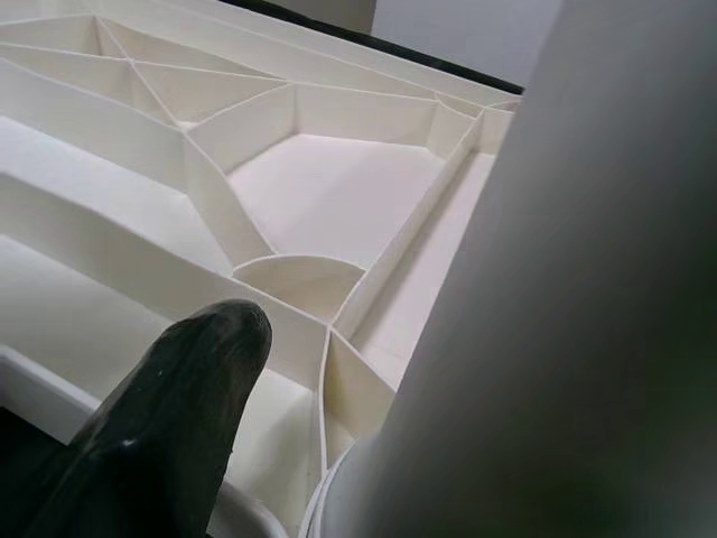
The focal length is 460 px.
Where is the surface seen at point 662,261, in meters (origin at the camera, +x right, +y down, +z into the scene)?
(0.039, 0.000, 0.058)

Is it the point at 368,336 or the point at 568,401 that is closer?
the point at 568,401

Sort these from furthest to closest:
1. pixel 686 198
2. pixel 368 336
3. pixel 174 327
pixel 368 336 > pixel 174 327 > pixel 686 198

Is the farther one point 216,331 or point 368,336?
point 368,336

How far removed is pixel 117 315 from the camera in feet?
0.463

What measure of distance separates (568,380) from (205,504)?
58 millimetres

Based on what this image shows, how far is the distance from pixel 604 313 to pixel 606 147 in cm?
3.2

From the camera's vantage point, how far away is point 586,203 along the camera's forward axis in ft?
0.253

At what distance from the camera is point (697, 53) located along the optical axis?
0.069 meters

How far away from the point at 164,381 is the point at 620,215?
73 mm

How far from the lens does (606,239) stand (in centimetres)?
6.5

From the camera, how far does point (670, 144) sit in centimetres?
6.8

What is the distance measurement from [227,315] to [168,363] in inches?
0.75

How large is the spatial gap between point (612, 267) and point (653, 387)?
0.057 ft

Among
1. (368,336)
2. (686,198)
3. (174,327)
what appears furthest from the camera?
(368,336)

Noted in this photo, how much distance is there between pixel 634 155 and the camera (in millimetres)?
72

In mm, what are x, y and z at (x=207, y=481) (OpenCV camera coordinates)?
(-23, 33, 68)

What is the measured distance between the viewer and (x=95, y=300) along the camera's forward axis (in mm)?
144

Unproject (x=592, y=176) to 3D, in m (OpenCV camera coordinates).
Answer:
(0.040, -0.015, 0.078)

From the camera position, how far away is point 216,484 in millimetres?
73

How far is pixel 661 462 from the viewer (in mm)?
67
